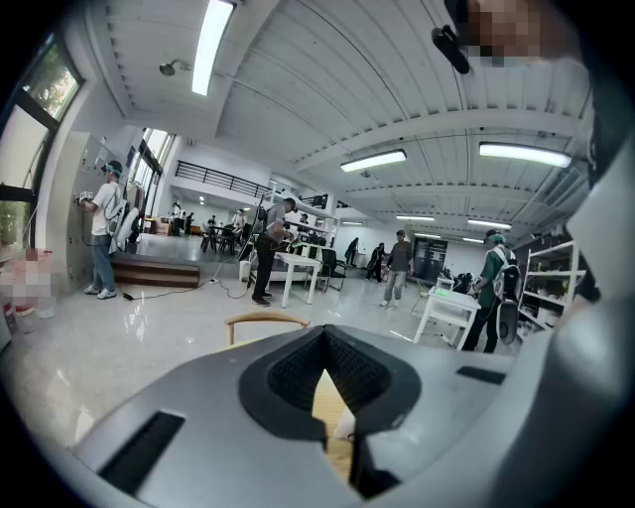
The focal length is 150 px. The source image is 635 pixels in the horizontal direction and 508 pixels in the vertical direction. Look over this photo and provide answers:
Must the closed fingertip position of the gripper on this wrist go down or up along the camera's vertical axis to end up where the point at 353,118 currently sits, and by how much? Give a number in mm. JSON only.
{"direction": "up", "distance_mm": 1937}

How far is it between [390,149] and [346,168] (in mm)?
833

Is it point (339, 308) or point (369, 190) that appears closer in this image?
point (339, 308)

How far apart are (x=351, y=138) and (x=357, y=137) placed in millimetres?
125

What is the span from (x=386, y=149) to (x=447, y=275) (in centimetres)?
515.8

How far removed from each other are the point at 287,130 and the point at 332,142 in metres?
0.831

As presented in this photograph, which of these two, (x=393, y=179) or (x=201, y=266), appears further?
(x=393, y=179)

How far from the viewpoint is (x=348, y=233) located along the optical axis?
5453 mm

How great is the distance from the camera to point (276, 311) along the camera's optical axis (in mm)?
2023

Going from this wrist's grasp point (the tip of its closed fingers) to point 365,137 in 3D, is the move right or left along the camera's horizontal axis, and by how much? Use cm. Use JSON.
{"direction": "right", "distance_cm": 68.7}

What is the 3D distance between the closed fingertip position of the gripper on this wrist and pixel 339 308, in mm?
2665

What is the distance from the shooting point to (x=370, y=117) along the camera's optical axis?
1555mm

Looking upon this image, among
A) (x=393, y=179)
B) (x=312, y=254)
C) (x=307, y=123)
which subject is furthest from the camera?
(x=312, y=254)

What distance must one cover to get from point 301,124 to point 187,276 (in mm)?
3154

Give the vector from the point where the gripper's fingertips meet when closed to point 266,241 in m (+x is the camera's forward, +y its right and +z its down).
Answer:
(1.848, -0.734, -0.207)

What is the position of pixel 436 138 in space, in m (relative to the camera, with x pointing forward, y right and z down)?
(1.503, 1.664, -1.647)

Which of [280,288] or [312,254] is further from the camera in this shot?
[312,254]

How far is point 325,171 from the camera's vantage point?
135.23 inches

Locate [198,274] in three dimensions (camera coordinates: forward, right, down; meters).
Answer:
(2.304, -2.229, 0.396)

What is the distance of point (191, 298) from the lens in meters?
1.685

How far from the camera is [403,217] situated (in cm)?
432.9

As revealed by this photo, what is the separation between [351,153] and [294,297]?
283.7 cm

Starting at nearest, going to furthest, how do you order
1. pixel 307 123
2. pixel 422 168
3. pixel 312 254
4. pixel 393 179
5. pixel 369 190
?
pixel 307 123 → pixel 422 168 → pixel 393 179 → pixel 369 190 → pixel 312 254

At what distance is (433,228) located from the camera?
4.787 metres

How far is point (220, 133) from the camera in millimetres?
2162

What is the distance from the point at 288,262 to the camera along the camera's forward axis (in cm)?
212.9

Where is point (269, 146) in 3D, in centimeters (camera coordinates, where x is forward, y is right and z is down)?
(269.3, -107.3, -226.4)
